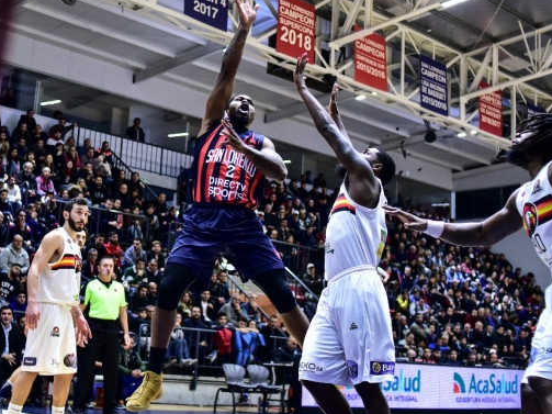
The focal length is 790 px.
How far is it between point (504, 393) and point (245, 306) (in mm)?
6781

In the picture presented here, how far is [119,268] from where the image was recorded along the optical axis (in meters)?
15.0

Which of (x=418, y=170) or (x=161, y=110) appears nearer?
(x=161, y=110)

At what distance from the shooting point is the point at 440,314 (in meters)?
22.8

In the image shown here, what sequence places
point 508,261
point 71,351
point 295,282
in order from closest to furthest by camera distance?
point 71,351 < point 295,282 < point 508,261

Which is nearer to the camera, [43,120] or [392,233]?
[43,120]

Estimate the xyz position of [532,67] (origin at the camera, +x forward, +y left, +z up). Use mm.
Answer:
(21517, -7052, 3827)

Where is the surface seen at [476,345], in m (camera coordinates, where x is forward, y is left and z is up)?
(21.42, -5.43, -3.74)

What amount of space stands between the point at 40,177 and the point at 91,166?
1.79 metres

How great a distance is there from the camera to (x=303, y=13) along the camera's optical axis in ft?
53.8

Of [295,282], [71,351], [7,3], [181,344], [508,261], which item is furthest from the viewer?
[508,261]

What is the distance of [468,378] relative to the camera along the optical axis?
57.5ft

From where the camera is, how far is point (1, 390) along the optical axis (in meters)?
8.29

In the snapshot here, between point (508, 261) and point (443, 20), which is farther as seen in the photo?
point (508, 261)

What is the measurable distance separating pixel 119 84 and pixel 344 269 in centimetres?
1804

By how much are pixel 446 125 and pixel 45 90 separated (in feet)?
36.6

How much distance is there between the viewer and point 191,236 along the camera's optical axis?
5.19 metres

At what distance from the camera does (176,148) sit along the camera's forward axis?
78.8 ft

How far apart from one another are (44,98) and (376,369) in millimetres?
18074

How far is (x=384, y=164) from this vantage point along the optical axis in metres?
5.44

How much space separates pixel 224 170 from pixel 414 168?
2698 centimetres

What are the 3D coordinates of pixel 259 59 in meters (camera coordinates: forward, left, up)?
(21.56, 0.45, 4.04)

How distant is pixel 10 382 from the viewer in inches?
316
